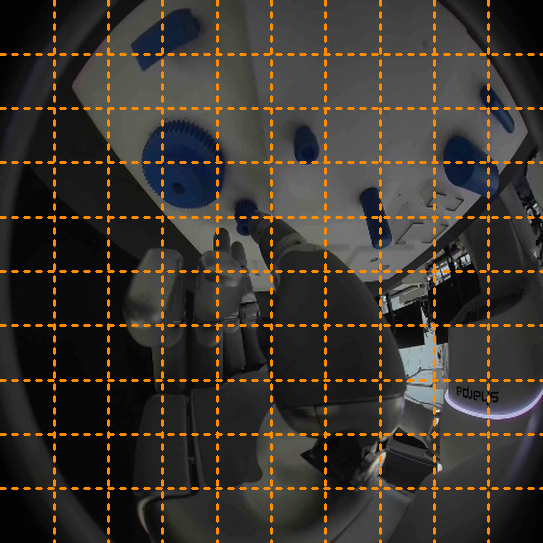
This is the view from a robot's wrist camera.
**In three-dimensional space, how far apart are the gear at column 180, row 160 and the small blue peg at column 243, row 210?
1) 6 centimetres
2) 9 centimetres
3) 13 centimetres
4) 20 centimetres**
1) 6 centimetres

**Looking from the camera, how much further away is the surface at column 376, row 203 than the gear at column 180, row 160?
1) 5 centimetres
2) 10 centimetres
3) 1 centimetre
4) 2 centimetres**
4) 2 centimetres

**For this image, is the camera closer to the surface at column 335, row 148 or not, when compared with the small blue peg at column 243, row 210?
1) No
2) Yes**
2) Yes

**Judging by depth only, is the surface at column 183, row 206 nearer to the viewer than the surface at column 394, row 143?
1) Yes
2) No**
2) No

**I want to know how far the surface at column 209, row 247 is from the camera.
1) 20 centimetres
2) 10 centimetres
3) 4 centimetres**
1) 20 centimetres

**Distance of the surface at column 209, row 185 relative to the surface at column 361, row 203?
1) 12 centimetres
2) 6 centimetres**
1) 12 centimetres

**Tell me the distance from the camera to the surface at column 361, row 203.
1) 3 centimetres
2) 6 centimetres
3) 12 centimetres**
3) 12 centimetres

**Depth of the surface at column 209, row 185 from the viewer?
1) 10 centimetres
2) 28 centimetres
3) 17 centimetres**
1) 10 centimetres

